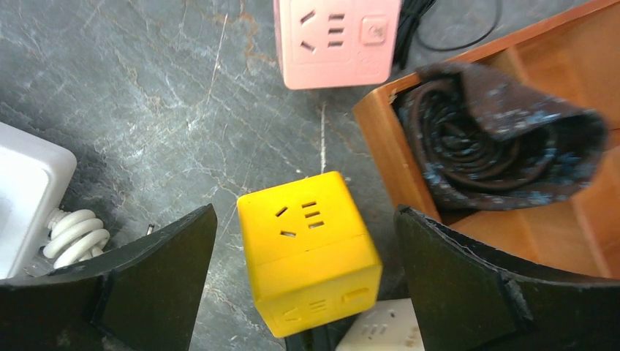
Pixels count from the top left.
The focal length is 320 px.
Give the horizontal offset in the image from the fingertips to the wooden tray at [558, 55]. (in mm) 186 millimeters to the right
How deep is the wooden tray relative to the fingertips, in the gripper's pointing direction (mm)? About 134 millimeters
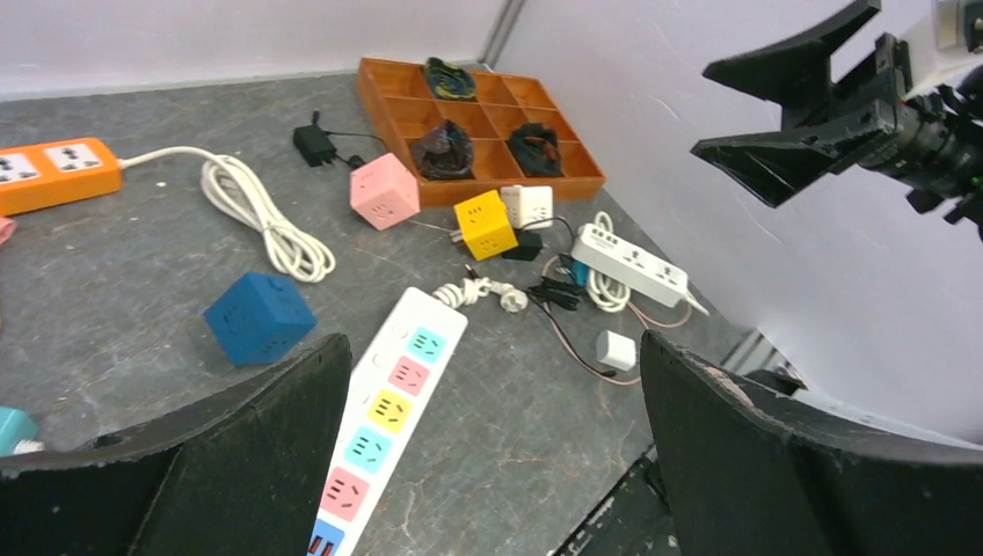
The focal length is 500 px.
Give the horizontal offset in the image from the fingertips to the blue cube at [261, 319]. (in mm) 199 millimeters to the left
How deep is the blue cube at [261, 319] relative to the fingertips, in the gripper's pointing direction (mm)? About 164 millimeters
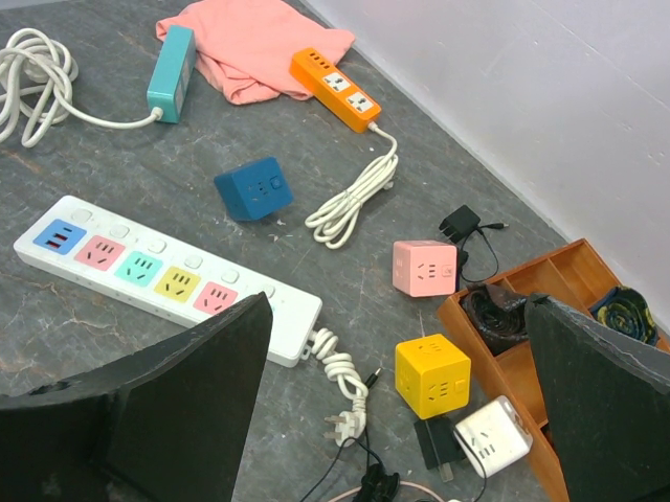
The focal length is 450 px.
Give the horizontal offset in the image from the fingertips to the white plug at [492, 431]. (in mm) 90 millimeters to the right
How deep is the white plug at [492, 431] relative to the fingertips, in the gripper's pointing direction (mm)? About 62 millimeters
